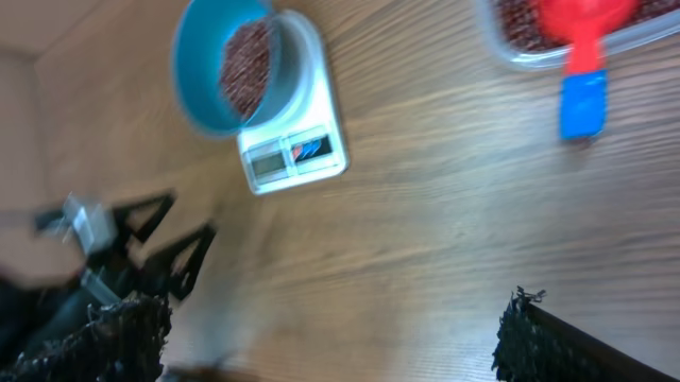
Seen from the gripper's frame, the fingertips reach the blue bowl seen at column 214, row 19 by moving 15.4 cm left, 8.7 cm up and 39.7 cm forward.
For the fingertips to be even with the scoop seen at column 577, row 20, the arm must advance 20.9 cm.
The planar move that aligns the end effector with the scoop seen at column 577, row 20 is 17.5 cm right and 8.0 cm up.
